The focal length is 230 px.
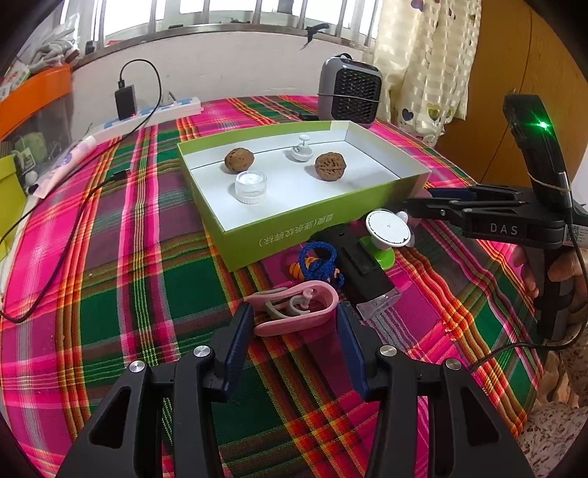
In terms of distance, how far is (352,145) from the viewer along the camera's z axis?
30.3 cm

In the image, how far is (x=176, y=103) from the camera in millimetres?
343

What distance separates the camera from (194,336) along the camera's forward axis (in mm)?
113

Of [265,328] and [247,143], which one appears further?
[247,143]

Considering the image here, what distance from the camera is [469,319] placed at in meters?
0.135

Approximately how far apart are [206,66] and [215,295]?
0.598m

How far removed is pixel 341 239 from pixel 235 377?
108 millimetres

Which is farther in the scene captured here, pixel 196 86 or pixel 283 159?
pixel 196 86

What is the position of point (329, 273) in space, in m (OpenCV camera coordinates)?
(0.021, 0.014, 0.133)

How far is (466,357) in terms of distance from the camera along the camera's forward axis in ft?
0.377

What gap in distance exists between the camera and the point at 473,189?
0.547 feet

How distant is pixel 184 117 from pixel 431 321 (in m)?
0.478

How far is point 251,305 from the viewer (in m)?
0.112

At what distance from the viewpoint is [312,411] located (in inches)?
3.72

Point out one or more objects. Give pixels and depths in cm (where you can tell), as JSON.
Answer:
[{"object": "pink clip", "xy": [294, 307], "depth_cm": 12.0}, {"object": "blue cord", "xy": [319, 262]}, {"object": "plaid tablecloth", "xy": [129, 294], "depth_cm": 12.0}, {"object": "small clear jar", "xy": [251, 186]}]

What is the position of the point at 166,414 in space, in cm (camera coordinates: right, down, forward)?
(-6.7, 8.6, 8.1)

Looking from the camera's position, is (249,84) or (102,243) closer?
(102,243)

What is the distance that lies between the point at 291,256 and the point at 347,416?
0.109 meters
